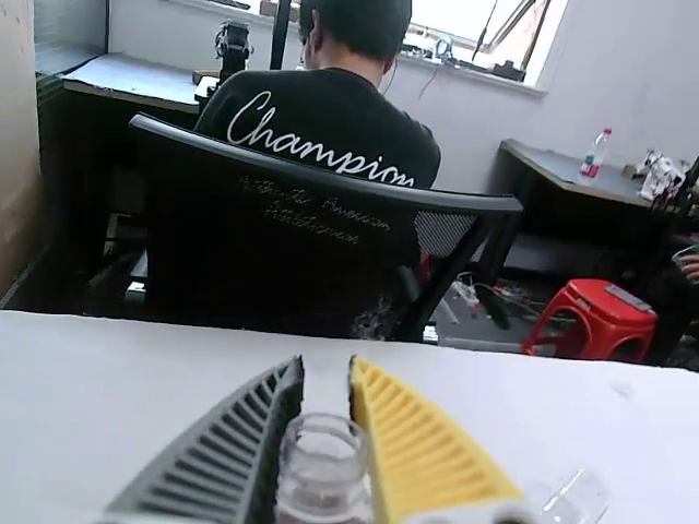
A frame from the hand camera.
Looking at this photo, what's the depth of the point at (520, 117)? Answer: 226 centimeters
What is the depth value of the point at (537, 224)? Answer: 230 centimeters
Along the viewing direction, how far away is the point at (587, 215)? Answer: 231 centimeters
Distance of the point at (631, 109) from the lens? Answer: 230 centimeters
